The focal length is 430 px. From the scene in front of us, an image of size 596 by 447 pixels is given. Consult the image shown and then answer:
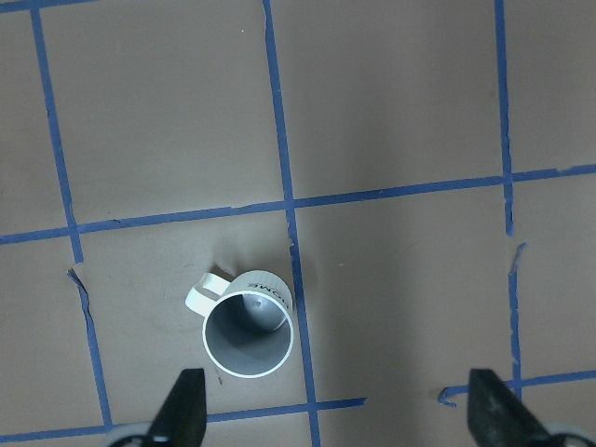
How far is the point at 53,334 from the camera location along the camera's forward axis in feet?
1.607

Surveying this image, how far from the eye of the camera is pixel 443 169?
46.7cm

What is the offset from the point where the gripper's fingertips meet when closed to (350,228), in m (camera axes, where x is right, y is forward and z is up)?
(0.042, 0.315, 0.052)

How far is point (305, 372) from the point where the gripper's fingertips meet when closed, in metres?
0.356

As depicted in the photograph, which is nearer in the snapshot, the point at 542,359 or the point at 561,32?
the point at 561,32

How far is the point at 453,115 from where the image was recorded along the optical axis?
1.507 ft

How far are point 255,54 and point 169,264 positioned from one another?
0.245 m

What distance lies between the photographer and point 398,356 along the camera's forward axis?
49.5 centimetres

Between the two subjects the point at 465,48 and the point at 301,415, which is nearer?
the point at 465,48

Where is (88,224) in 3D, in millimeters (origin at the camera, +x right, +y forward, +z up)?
(-234, 474, -2)

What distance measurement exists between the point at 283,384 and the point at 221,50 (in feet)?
1.233

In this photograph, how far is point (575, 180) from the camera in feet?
1.538

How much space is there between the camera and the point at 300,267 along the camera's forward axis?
1.580 feet

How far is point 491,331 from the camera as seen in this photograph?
0.492 m

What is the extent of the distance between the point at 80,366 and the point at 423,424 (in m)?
0.404

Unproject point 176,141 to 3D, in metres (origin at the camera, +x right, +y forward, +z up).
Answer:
(-0.135, 0.462, 0.088)

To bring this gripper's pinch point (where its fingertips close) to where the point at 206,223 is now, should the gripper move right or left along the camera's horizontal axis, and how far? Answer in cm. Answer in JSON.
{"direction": "left", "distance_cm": 11.7}

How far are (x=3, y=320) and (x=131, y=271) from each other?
160 mm

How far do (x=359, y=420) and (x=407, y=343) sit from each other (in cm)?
10.9

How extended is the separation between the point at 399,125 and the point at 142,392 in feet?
1.378

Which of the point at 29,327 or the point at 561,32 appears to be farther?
the point at 29,327

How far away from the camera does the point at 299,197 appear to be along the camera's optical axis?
471mm

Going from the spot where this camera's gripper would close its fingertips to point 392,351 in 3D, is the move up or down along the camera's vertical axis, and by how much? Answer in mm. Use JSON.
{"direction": "down", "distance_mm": 89}

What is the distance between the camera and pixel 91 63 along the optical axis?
1.480 ft

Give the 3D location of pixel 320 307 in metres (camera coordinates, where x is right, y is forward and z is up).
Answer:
(0.021, 0.488, -0.096)
